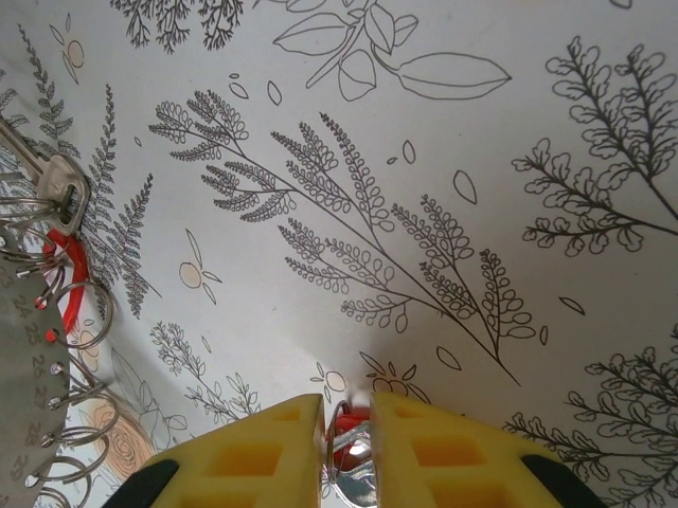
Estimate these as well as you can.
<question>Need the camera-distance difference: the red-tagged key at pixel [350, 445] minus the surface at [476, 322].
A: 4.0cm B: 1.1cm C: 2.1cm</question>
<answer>C</answer>
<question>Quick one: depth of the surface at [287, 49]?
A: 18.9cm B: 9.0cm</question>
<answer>B</answer>
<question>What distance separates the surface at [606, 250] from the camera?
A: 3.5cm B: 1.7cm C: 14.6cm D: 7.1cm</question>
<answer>D</answer>
